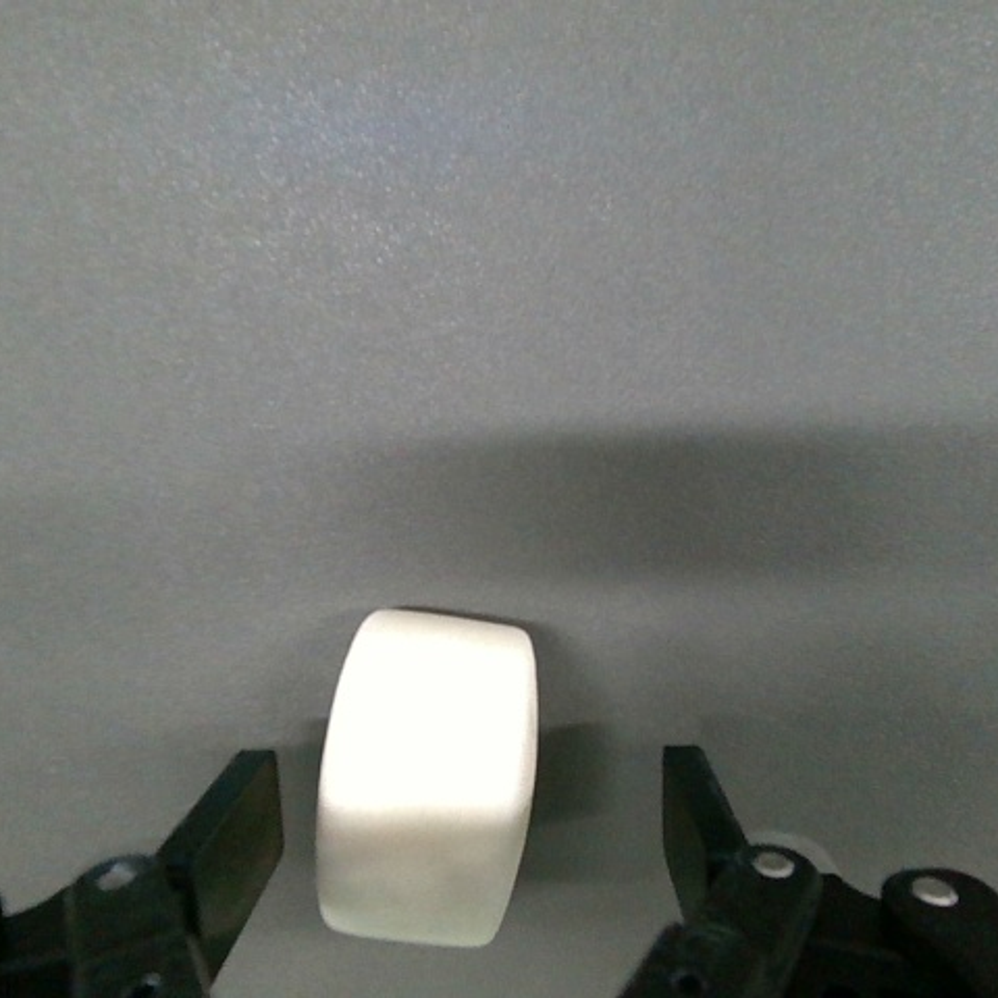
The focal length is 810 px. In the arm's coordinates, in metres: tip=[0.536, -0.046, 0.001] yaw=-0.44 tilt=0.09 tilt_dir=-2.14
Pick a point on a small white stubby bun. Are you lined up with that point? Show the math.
Small white stubby bun: at (431, 774)
Spot straight below the gripper: (473, 812)
Offset right in the picture ≈ -0.004 m
Offset up in the picture ≈ 0.022 m
Picture right, in the arm's axes = (cos(yaw), sin(yaw)) = (cos(-0.44), sin(-0.44)) = (0.905, -0.426)
Picture up, in the arm's axes = (-sin(yaw), cos(yaw)) = (0.426, 0.905)
Move = offset right · picture right + offset up · picture up = -0.004 · (0.905, -0.426) + 0.022 · (0.426, 0.905) = (0.006, 0.022) m
New position = tip + move = (0.536, -0.046) + (0.006, 0.022) = (0.542, -0.024) m
Distance to move = √(0.006² + 0.022²) = 0.023 m
Lined up (within 0.02 m)? 0.023 ≥ 0.02, so no
